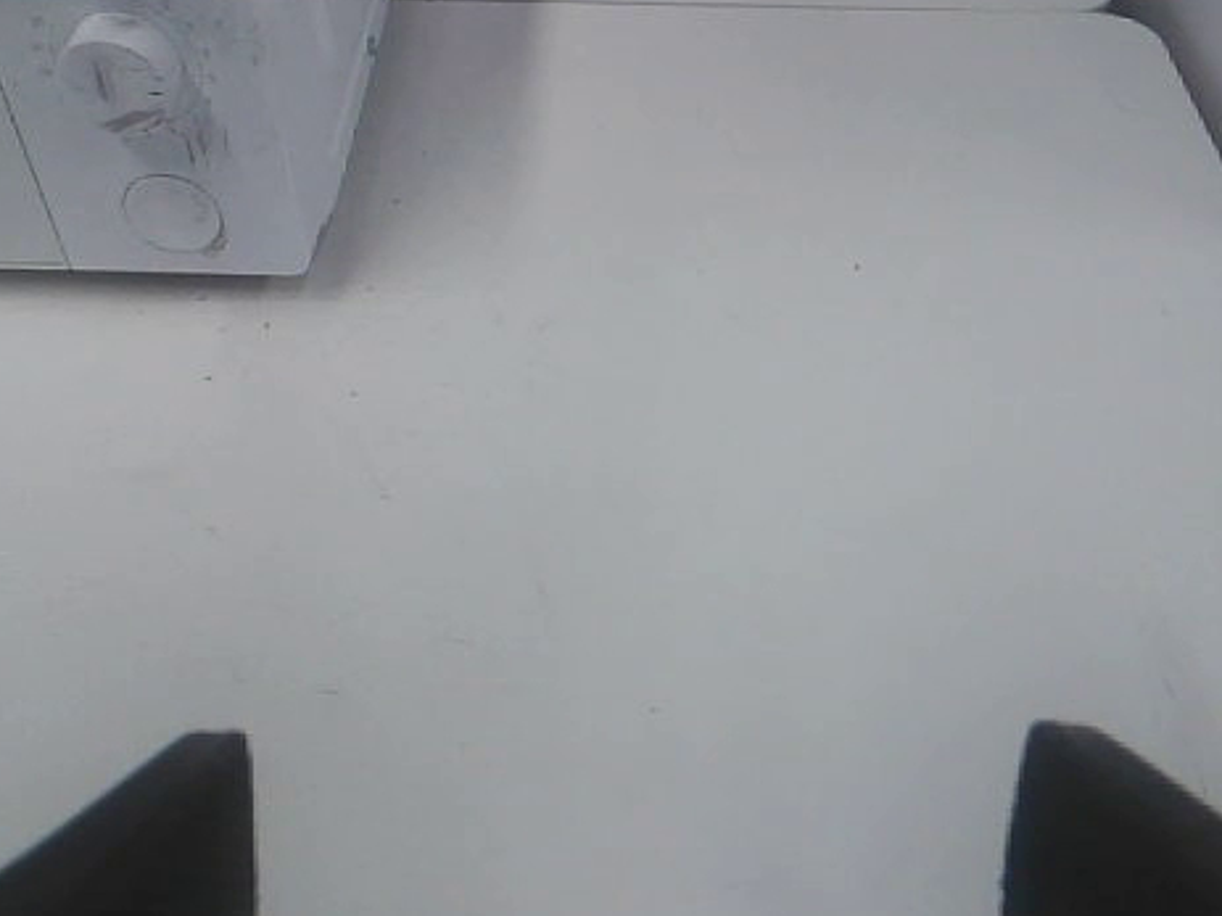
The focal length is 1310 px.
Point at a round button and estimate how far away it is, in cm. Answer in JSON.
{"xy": [172, 212], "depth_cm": 49.3}
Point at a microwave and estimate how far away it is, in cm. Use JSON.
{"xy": [56, 83], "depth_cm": 45.2}
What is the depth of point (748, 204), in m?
0.579
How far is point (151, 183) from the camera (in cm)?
48.3
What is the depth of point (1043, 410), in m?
0.497
